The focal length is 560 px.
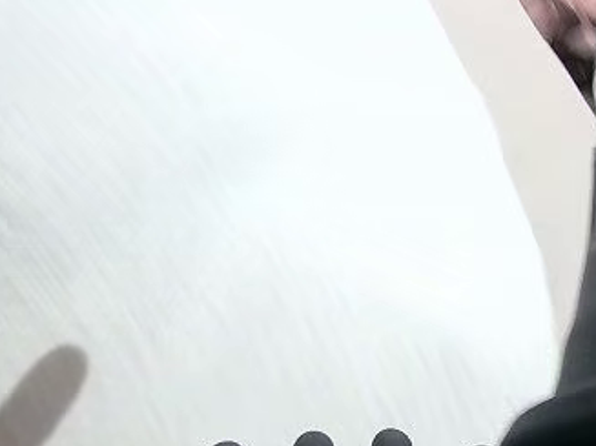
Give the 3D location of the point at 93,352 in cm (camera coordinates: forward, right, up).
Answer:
(18.7, -6.7, -4.3)

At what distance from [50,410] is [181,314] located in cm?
5.1

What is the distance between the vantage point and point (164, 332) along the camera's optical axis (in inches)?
7.85

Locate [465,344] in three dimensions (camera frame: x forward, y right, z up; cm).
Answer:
(27.1, 8.4, -6.1)

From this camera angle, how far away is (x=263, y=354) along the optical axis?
0.712 feet

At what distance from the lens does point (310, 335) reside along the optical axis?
22.8cm

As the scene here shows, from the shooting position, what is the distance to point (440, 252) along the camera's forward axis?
280mm

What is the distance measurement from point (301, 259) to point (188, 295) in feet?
0.164

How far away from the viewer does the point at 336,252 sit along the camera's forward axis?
0.242 metres

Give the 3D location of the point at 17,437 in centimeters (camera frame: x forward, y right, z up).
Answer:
(17.5, -8.7, -6.7)

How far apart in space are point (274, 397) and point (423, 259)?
103mm

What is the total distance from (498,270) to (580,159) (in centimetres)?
16.4

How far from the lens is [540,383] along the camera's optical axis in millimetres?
293

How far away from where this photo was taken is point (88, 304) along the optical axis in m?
0.187

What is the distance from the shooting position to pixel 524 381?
28.7 centimetres

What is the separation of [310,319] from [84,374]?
0.087 meters

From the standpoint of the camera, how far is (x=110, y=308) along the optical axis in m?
0.191
